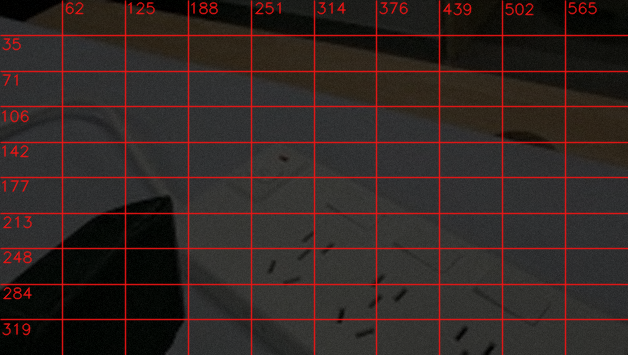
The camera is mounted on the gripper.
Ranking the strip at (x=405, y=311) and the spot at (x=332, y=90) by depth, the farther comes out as the spot at (x=332, y=90).
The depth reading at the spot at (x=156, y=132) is 41.1 centimetres.
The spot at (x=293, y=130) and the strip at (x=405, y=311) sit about 18.3 centimetres from each other.
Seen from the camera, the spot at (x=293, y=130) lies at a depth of 38.5 centimetres.
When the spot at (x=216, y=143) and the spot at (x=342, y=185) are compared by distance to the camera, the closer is the spot at (x=342, y=185).
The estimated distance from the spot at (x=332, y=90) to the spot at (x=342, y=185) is 17.1 centimetres.
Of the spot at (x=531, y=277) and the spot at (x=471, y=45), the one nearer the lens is the spot at (x=531, y=277).
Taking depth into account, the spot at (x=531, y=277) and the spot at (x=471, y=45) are 153.3 centimetres apart.
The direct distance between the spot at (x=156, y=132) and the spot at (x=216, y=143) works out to 5.1 centimetres.
